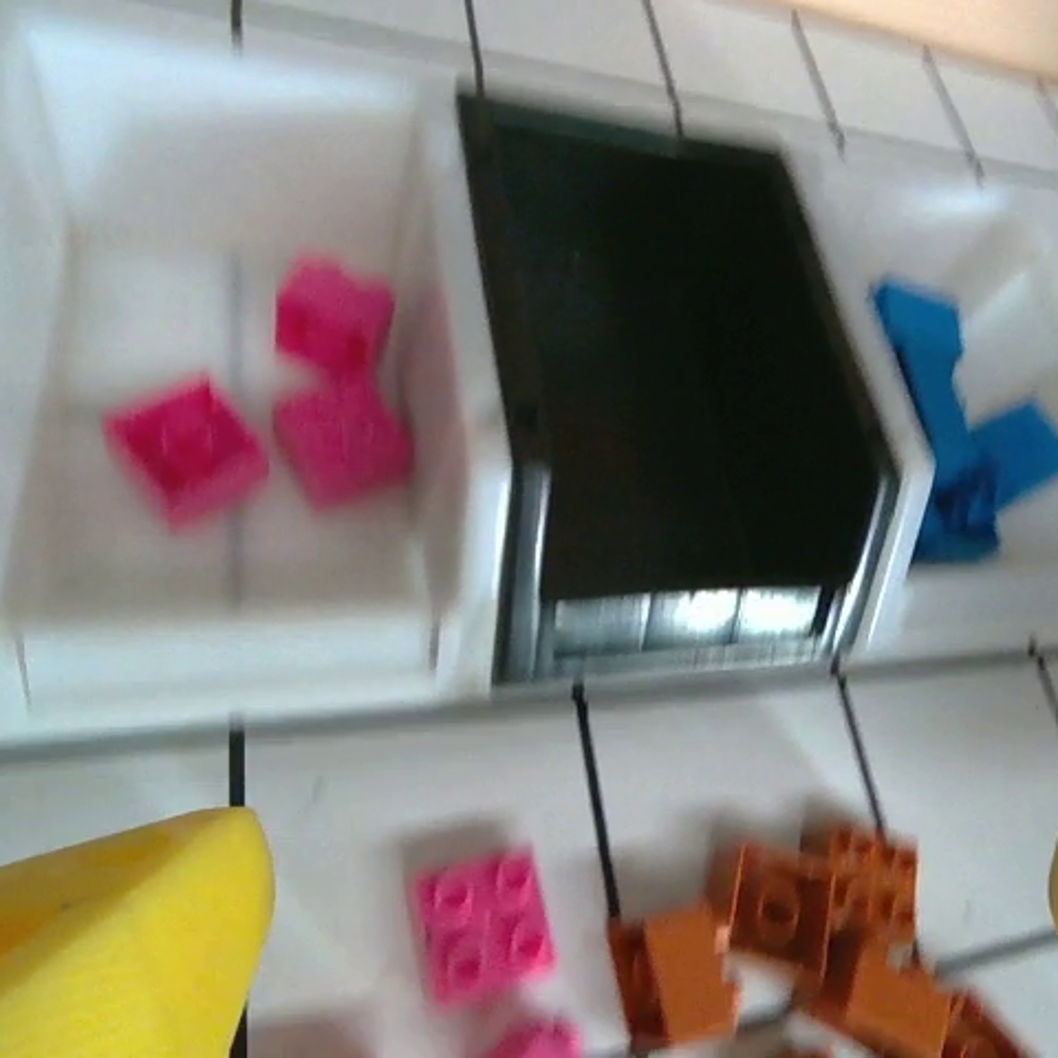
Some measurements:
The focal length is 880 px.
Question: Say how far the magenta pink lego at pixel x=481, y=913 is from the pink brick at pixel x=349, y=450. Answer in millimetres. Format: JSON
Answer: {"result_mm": 137}

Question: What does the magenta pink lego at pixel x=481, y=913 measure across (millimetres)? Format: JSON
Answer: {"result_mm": 31}

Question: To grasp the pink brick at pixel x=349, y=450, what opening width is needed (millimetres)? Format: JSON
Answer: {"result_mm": 35}

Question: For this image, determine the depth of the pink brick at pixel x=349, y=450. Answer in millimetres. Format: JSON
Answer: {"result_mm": 262}

